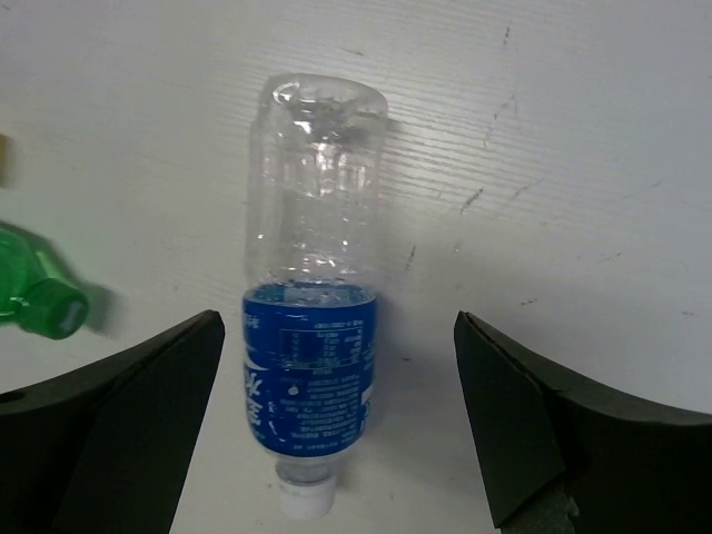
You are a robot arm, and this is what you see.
Operator: If motion from the blue-labelled bottle at (x=317, y=132)'s position to the green bottle at (x=40, y=299)'s position continued one more equal step, would it end up to the right or left of the green bottle at (x=40, y=299)?
Robot: Left.
Operator: To help someone find the green bottle at (x=40, y=299), should I tell them to look left of the blue-labelled bottle at (x=317, y=132) in the image?
Robot: Yes.
Operator: If pixel rows were numbered from the bottom of the photo upward, which of the green bottle at (x=40, y=299) or the blue-labelled bottle at (x=317, y=132) would sit on a higher-numbered row?
Robot: The blue-labelled bottle.
Operator: Suppose the image is rotated 180 degrees. Which of the green bottle at (x=40, y=299) or the blue-labelled bottle at (x=317, y=132) would end up nearer the bottom edge?
Robot: The blue-labelled bottle.
